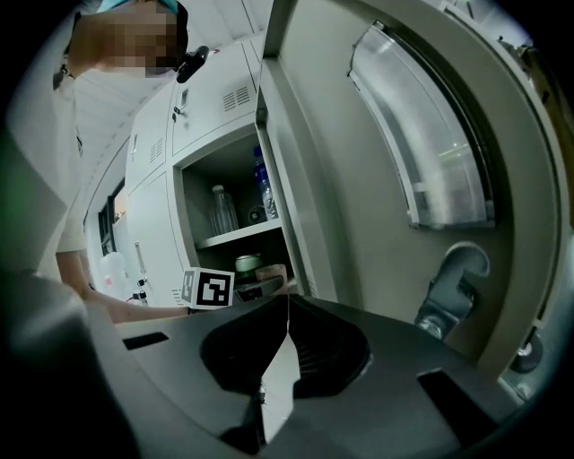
[request] Camera-to-point [327, 115] range? Measure in cm. Roughly is fine. Spell it out.
[reply] Eight centimetres
[request] Find the depth of point [364, 233]. Measure in cm. Roughly is fine. Spell it out.
[reply] Eight centimetres
[request] Quick one: depth of point [244, 259]? Measure in cm. Roughly is fine. Spell it out.
[reply] Thirty-seven centimetres
